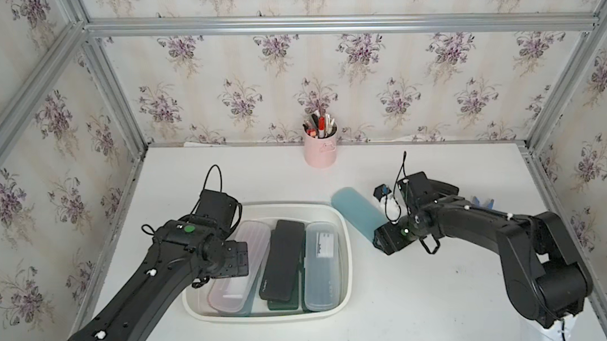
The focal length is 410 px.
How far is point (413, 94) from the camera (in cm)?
115.8
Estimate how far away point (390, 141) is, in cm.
127.1
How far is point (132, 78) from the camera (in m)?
1.08
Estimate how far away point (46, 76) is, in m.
0.80
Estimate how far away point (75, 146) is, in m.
0.97
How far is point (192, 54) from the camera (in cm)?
104.8
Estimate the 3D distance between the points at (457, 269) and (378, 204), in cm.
24.3
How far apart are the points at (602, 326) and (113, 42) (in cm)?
130.4
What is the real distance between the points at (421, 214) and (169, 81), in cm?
75.2
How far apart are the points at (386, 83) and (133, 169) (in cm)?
77.6
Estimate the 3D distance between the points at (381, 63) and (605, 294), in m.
0.79
